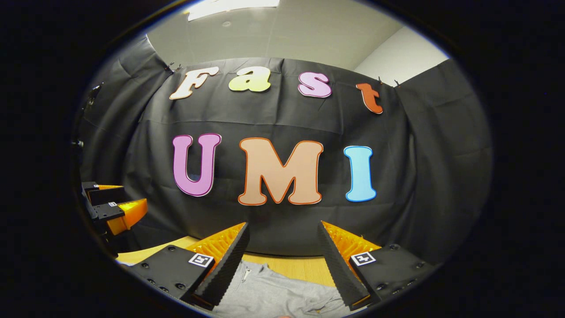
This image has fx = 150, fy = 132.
how far is the surface at (389, 164) from the surface at (298, 246) in real life
Give it in centimeters.
approx. 67.2 centimeters
camera to the surface at (284, 206) distance pls
Give it in centimeters.
approx. 57.8 centimeters
If I'm looking through this camera, how far away is the surface at (162, 170) in centimeters?
approx. 53.5 centimeters
Please estimate how far the surface at (284, 206) lies from the surface at (233, 216). Give it in centimeters.
approx. 23.8 centimeters
Work out how far the surface at (389, 164) is from the camera's viewpoint. Give it in centimeters.
approx. 61.8 centimeters
